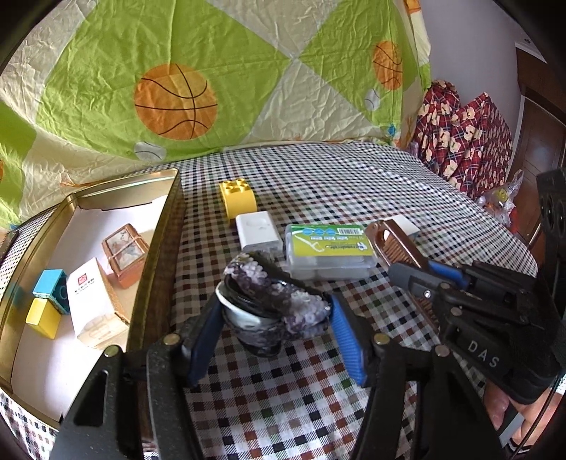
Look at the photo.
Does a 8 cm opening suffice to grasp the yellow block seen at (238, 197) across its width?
yes
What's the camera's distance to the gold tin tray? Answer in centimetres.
~10.8 cm
